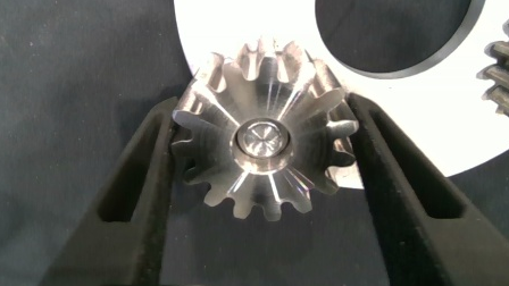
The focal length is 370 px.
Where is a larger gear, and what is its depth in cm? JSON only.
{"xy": [264, 143], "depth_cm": 10.0}
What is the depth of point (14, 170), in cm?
16.1
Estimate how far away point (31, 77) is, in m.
0.14
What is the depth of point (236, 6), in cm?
11.6
